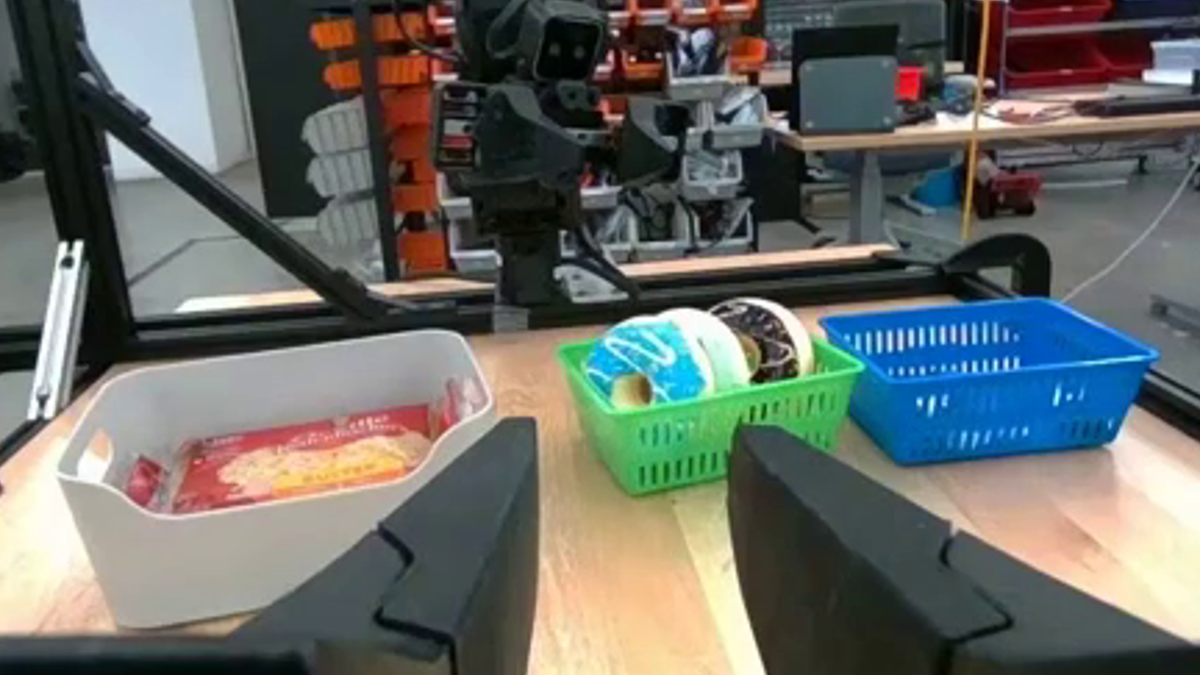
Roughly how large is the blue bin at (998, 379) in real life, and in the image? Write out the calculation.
True span ≈ 14.9 cm
Edges: (857, 392), (1147, 365)
Apparent span = √((1147 − 857)² + (392 − 365)²) = 291 px
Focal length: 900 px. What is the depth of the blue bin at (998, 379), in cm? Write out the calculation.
Depth = focal length × true span / apparent span = 900 × 14.9 / 291 = 46.1 cm
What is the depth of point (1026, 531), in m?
0.431
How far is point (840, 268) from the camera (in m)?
0.832
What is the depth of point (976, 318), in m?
0.576
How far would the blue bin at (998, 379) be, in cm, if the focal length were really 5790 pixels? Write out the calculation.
Depth = focal length × true span / apparent span = 5790 × 14.9 / 291 = 296.5 cm
